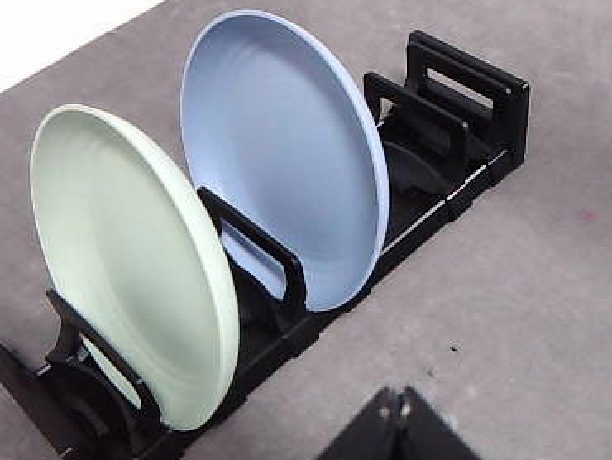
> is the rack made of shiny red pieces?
no, it's black
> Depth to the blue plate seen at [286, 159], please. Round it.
Depth: 52 cm.
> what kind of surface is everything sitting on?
it's all on a flat, mottled greyish surface.
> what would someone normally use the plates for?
they're normally used for serving and eating food.
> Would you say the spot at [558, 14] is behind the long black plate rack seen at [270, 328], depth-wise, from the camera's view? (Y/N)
Y
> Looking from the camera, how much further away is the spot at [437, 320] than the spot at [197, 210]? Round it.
My estimate is 14 cm.
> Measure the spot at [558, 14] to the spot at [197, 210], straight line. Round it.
It comes to 50 cm.
